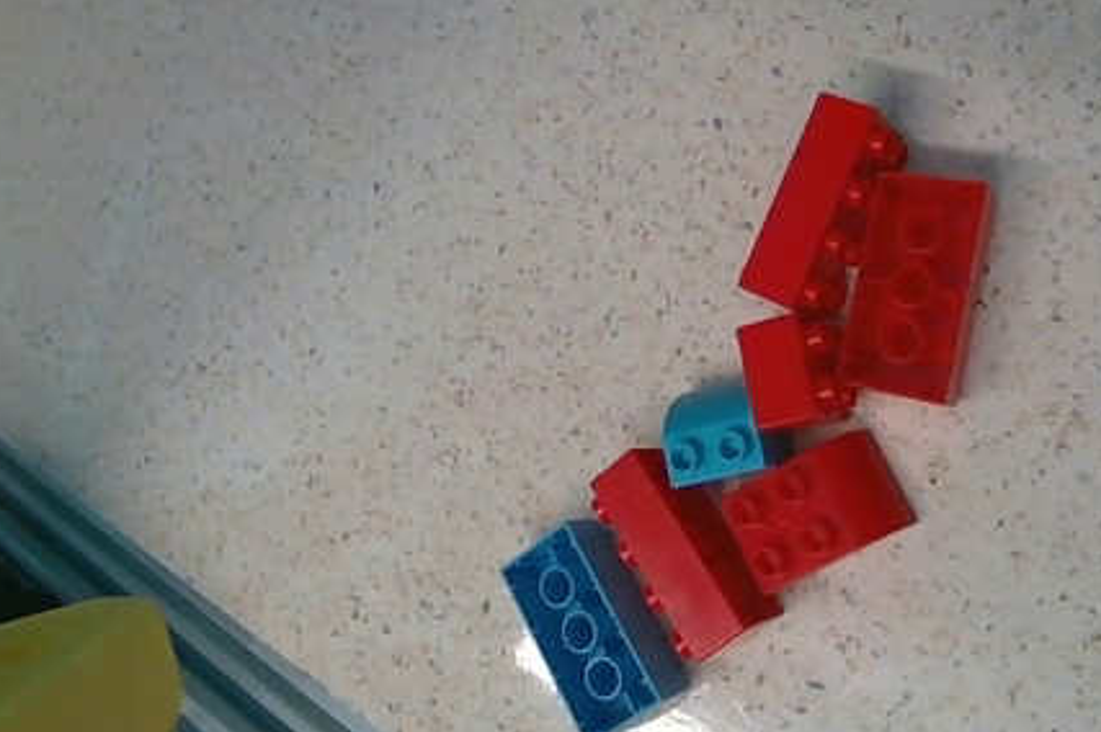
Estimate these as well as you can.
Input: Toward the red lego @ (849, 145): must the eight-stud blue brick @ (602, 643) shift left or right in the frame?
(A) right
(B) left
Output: (A) right
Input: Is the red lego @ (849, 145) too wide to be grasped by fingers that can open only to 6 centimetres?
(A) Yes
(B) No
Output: (B) No
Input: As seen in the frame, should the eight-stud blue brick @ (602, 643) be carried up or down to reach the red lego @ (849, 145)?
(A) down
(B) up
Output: (B) up
